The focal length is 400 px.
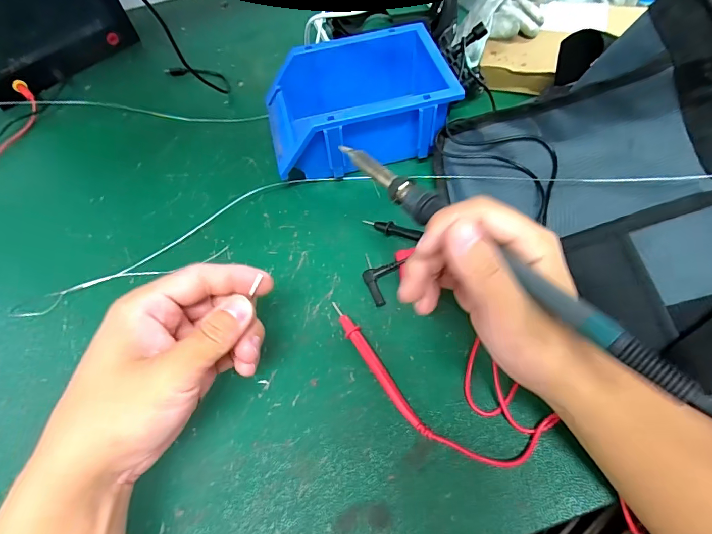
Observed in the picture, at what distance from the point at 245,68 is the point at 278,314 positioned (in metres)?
0.363

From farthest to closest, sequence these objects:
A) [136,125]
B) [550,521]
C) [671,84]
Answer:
[136,125] > [671,84] > [550,521]

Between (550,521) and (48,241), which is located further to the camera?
(48,241)

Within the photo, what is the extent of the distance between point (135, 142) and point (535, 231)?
458 mm

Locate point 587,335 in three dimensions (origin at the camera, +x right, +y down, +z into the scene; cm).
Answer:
(10.8, 3.2, 18.6)

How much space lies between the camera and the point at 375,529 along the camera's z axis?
0.856 ft

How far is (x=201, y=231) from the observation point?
1.294 ft

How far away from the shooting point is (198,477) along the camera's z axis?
283 mm

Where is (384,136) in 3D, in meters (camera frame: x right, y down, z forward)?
(0.028, -0.131, 0.398)

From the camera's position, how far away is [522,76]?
1.437 feet

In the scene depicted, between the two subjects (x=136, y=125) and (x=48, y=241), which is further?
(x=136, y=125)

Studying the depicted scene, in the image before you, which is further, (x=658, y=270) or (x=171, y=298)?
(x=658, y=270)

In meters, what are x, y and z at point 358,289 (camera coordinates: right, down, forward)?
(0.002, 0.020, 0.348)

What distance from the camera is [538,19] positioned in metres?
0.455

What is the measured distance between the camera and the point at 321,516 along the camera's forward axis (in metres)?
0.266

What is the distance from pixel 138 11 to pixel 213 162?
365 mm

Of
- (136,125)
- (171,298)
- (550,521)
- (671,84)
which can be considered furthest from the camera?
(136,125)

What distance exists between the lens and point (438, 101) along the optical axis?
35.5 cm

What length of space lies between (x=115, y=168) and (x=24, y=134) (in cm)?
15.2

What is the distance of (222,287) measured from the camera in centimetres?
24.0

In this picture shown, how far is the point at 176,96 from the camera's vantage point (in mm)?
507

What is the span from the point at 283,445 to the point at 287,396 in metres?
0.035

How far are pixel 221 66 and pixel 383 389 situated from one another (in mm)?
471
